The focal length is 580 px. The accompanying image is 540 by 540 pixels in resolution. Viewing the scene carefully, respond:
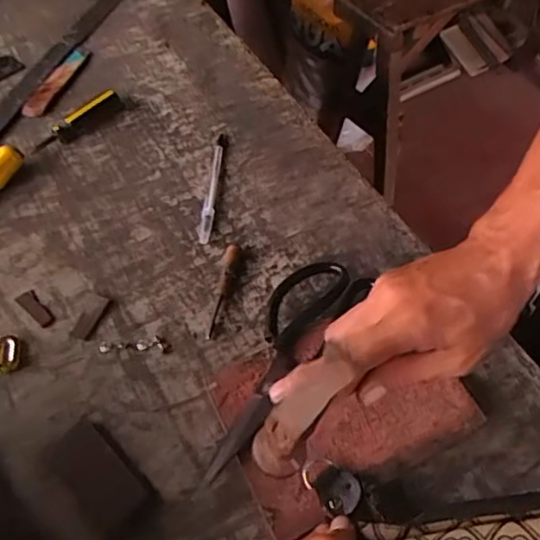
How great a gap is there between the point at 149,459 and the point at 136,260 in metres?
0.193

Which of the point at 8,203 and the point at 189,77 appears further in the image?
the point at 189,77

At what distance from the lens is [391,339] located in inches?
12.37

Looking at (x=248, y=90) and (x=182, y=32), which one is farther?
(x=182, y=32)

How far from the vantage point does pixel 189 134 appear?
0.680 meters

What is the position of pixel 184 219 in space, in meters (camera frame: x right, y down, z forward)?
(-0.086, -0.054, 0.604)

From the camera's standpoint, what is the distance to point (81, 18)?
81.6 centimetres

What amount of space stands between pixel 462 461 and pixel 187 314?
26.7cm

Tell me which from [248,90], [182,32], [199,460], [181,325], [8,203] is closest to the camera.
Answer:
[199,460]

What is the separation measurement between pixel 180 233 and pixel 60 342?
0.148 metres

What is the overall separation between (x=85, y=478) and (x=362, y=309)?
26.1cm

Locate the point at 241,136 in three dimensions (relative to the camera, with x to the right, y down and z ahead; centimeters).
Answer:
(-3.1, -15.6, 66.7)

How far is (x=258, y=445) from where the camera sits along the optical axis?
1.191 ft

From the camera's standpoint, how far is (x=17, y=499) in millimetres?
462

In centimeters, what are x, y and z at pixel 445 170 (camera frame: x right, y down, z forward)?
(62.2, -35.3, 195.8)

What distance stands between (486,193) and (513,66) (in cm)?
58.4

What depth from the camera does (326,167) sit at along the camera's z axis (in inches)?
25.09

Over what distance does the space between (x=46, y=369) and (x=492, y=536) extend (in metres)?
0.375

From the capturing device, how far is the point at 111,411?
49.5 cm

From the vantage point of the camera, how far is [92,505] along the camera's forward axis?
45.4cm

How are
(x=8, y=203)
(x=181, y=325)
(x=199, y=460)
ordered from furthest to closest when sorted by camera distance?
(x=8, y=203), (x=181, y=325), (x=199, y=460)

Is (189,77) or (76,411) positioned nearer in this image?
(76,411)

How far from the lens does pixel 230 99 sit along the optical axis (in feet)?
2.320
